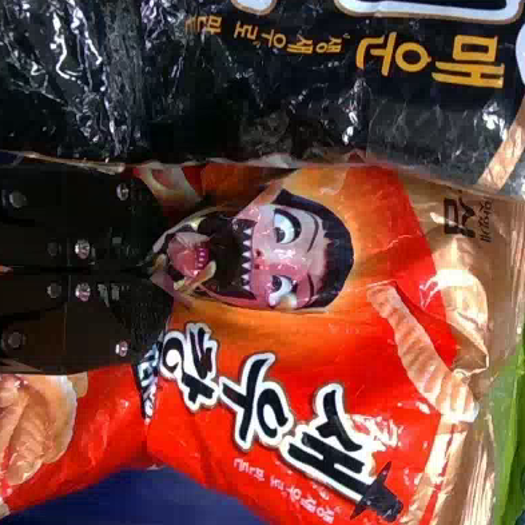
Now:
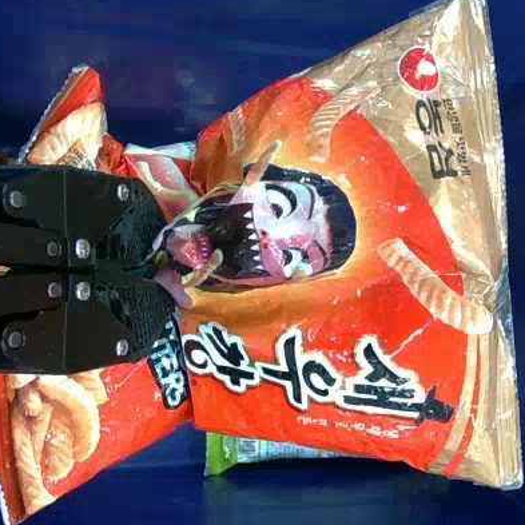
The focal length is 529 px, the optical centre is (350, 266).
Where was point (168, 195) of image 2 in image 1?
moved
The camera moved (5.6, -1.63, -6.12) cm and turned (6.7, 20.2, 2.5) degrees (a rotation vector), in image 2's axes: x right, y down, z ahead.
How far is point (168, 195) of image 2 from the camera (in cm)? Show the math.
Same point in image 1: it moved, so can't triangulate
Estimated depth ≈ 18.9 cm
